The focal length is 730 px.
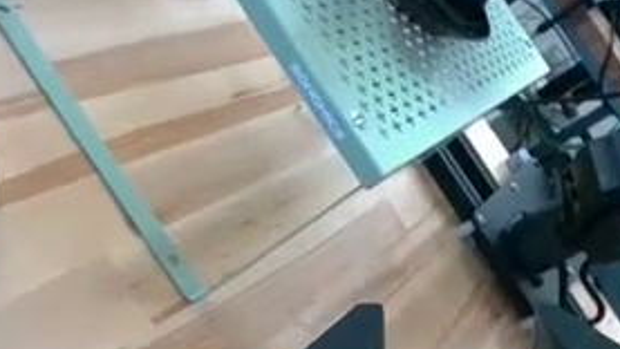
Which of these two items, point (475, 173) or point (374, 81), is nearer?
point (374, 81)

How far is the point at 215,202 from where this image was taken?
0.472m

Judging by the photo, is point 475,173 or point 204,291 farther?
point 475,173

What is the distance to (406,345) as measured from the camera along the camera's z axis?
523 millimetres

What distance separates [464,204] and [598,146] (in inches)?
5.22

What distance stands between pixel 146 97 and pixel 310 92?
6.85 inches

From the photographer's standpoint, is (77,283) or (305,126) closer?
(77,283)

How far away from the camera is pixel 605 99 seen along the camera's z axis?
1492 mm

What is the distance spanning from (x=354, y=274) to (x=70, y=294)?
21.4 centimetres

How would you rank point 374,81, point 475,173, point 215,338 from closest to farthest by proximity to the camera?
point 374,81 < point 215,338 < point 475,173

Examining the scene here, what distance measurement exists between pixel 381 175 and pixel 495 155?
0.463m

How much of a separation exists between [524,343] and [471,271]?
0.083 meters

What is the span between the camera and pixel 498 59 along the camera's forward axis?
1.676 ft

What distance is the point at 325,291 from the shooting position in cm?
49.5

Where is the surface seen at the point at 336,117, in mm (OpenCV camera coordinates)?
(13, -26, 335)

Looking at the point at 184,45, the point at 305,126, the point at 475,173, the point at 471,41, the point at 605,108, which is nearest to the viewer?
the point at 471,41

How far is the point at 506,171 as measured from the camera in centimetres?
75.7

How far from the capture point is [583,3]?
1498 millimetres

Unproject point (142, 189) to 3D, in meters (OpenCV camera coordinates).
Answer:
(-0.095, 0.009, 0.437)

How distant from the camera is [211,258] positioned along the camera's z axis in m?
0.444

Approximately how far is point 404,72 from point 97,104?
18.3 centimetres

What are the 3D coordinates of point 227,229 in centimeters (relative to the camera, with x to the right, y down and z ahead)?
(-5.0, 3.5, 46.5)

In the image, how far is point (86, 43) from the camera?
467 mm
